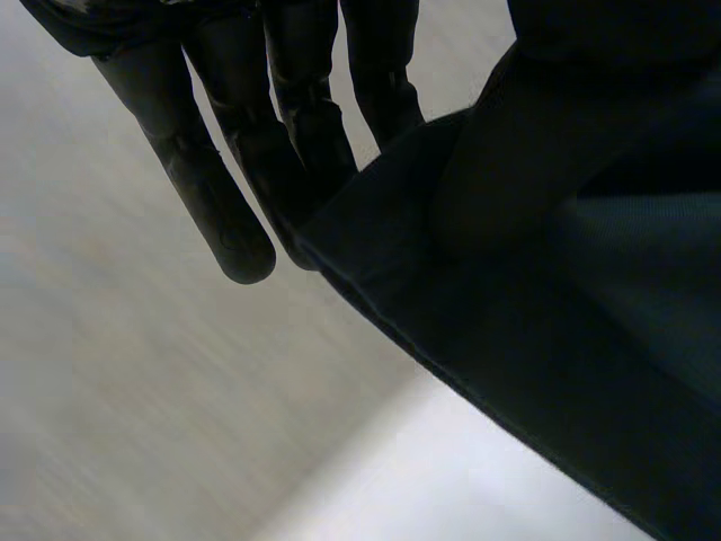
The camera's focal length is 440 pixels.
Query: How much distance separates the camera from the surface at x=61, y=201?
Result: 20.6 inches
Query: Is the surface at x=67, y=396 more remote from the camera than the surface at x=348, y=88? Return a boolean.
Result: False
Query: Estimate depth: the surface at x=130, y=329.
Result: 21.3 inches
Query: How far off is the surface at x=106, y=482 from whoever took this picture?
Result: 20.7 inches
